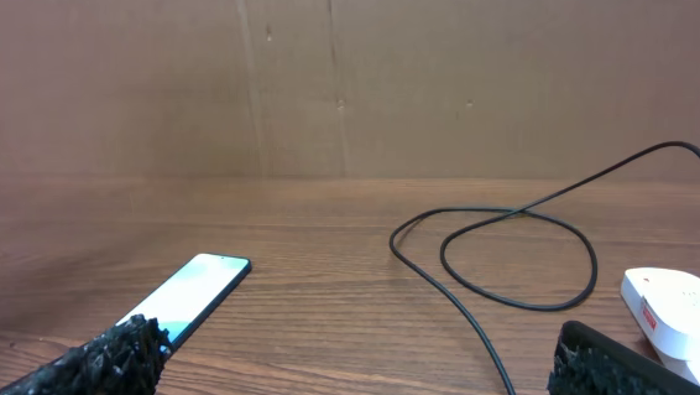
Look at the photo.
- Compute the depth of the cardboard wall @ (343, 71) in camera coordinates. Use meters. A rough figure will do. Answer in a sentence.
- From the lens, the cardboard wall @ (343, 71) is about 0.60 meters away.
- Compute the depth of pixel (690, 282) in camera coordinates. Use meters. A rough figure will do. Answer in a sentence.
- From the lens, pixel (690, 282) is about 0.33 meters away.
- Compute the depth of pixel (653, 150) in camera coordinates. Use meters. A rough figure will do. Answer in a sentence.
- From the lens, pixel (653, 150) is about 0.54 meters away.
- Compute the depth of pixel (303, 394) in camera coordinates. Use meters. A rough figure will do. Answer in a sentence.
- From the lens, pixel (303, 394) is about 0.30 meters away.
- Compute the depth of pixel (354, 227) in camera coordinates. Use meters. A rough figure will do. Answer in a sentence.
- From the lens, pixel (354, 227) is about 0.52 meters away.
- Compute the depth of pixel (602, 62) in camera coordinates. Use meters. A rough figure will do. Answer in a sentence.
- From the lens, pixel (602, 62) is about 0.51 meters away.
